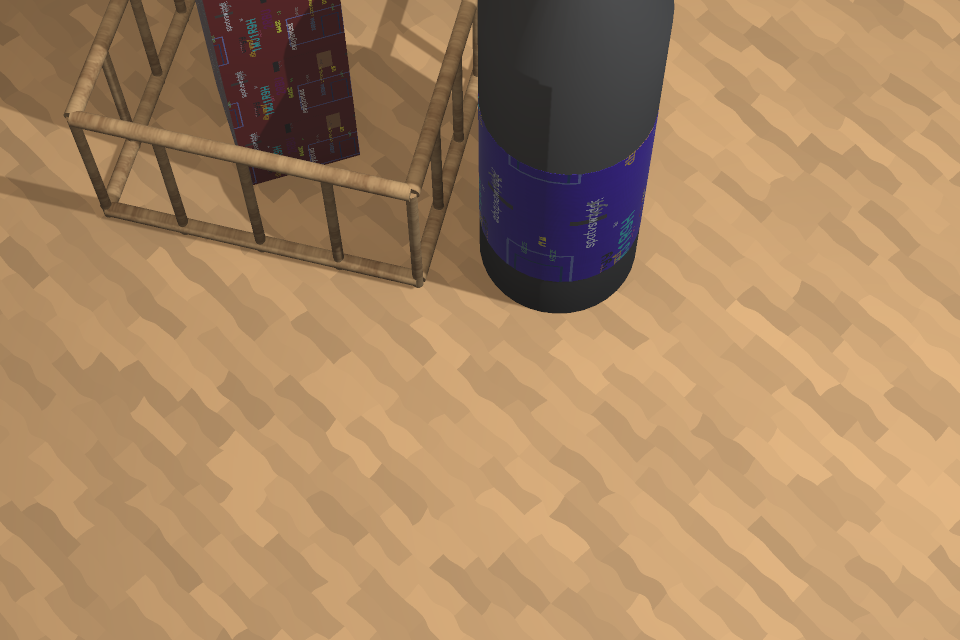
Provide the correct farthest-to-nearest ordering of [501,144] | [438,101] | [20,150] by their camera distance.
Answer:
[20,150] > [438,101] > [501,144]

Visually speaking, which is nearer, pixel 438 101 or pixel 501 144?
pixel 501 144

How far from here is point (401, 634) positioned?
930mm

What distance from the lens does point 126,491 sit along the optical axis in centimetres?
96.3

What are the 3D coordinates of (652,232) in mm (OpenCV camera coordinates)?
(97, -49, 1027)

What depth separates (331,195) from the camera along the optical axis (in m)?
0.941

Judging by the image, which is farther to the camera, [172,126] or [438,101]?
[172,126]

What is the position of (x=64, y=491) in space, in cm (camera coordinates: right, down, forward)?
(-22.0, 9.1, 96.3)

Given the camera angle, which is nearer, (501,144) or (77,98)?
(501,144)

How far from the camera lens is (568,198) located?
886 mm

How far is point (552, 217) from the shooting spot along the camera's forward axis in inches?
35.63

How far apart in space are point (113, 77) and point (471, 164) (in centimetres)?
20.7

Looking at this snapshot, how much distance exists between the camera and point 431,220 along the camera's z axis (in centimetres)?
101.9

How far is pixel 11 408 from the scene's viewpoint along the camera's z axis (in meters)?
0.983

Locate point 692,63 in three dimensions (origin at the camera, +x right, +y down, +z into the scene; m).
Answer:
(0.125, -0.151, 1.074)

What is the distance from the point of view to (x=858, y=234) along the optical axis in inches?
40.38

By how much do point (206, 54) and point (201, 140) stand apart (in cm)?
16.4

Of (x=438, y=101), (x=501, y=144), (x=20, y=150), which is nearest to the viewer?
(x=501, y=144)

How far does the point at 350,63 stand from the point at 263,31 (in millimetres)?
167

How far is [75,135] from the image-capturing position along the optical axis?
950 mm

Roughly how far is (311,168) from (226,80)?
0.068 meters

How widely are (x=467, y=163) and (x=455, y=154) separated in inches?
0.49

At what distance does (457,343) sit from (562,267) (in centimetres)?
8.2
